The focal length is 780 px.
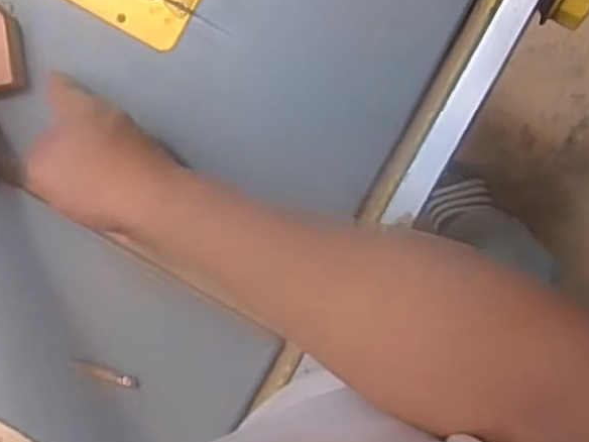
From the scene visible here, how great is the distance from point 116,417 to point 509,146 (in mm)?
965

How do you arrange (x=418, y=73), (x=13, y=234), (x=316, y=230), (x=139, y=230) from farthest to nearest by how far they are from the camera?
1. (x=13, y=234)
2. (x=418, y=73)
3. (x=139, y=230)
4. (x=316, y=230)

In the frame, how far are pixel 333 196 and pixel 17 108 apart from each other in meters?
0.239

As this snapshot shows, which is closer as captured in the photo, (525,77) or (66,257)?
(66,257)

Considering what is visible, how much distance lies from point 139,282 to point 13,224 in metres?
0.106

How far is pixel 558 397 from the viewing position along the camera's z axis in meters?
0.315

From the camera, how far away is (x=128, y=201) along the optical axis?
448 millimetres

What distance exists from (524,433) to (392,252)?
0.324 feet

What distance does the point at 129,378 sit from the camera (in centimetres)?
57.4

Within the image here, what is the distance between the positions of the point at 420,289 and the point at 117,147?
0.197m

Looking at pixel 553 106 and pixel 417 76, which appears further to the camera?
pixel 553 106

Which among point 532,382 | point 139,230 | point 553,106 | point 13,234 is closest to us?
point 532,382

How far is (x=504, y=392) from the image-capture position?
0.336 metres

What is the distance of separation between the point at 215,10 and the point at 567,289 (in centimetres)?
95.8

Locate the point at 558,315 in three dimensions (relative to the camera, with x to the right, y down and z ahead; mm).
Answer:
(109, 39, 320)

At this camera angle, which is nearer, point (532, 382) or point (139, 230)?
point (532, 382)

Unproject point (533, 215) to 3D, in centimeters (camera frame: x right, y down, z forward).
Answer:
(41.6, -1.0, 133.9)

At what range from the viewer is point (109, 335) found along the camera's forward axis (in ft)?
1.894

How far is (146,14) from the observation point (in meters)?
0.557

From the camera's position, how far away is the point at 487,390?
0.342m

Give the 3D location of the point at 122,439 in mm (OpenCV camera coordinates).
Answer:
(-121, 153, 578)

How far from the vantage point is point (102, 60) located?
57.7cm

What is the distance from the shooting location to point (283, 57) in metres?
0.547
